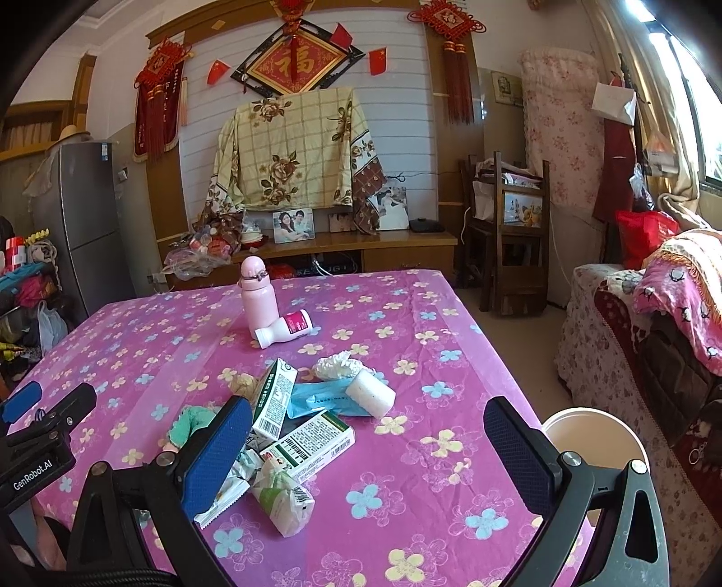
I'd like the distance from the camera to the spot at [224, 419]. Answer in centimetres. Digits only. 8.8
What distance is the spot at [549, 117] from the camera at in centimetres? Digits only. 105.0
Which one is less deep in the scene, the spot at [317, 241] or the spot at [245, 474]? spot at [245, 474]
